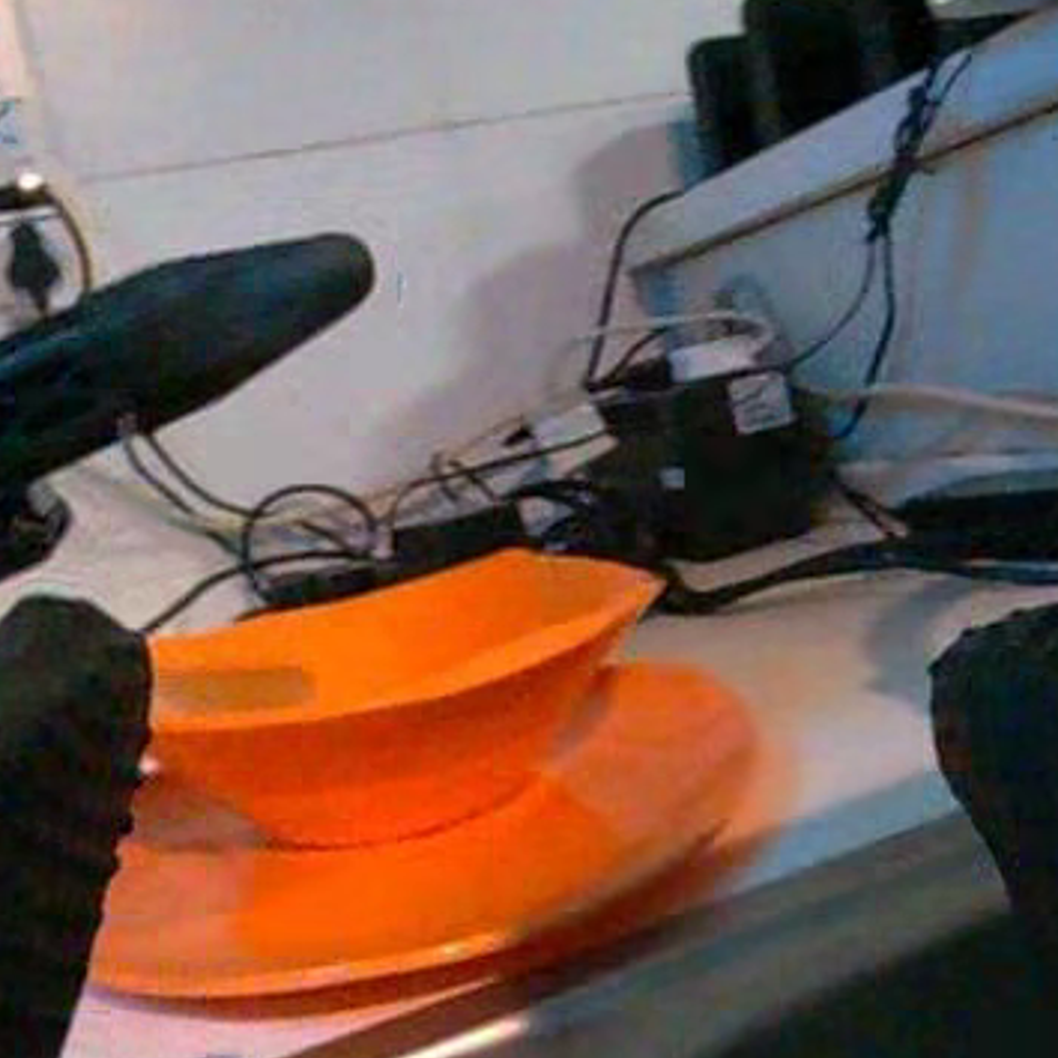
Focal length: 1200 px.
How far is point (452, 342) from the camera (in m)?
0.890
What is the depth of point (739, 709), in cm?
37.6
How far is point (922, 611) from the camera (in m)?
0.493
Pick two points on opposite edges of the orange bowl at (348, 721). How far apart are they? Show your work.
Real span ~ 12.2 cm
Edges: (170, 767), (607, 656)
Apparent span = sqrt((607 - 170)**2 + (767 - 656)**2) = 451 px
